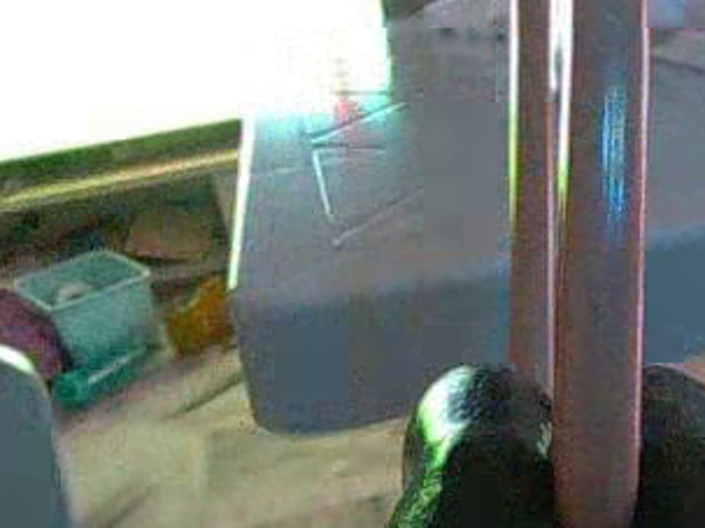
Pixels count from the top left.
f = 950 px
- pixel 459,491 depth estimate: 0.067 m
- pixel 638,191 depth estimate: 0.072 m
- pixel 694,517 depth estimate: 0.062 m
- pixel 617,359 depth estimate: 0.068 m
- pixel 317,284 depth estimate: 0.279 m
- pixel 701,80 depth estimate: 0.395 m
